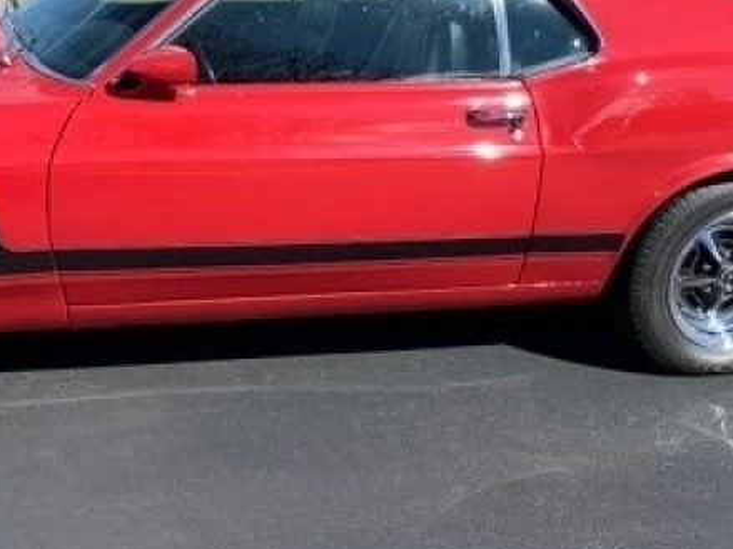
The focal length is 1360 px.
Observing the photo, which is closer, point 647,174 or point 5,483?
point 5,483

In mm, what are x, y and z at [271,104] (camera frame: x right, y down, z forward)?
(-265, -472, 3757)

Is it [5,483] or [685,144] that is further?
[685,144]

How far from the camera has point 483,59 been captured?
4.04 m

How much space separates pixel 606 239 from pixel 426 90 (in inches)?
30.2

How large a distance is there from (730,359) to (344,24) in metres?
1.67

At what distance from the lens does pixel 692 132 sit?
4178mm

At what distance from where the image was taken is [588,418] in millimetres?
4160

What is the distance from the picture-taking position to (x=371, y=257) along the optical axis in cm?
397

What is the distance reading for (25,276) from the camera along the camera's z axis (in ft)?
12.0

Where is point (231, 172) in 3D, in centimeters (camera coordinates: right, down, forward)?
(-37, -28, 371)

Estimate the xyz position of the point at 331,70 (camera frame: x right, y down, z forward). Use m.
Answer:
(-0.10, -0.58, 3.89)

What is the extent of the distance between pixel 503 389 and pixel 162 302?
1125mm

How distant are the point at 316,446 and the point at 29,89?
4.16 ft

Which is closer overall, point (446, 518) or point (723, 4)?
point (446, 518)

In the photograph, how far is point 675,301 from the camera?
4411 millimetres

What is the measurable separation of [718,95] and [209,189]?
62.4 inches

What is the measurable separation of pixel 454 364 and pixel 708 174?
0.98 m

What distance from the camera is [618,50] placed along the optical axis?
4137mm

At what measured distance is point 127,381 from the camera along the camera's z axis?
4109 millimetres

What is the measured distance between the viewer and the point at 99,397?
13.1 ft
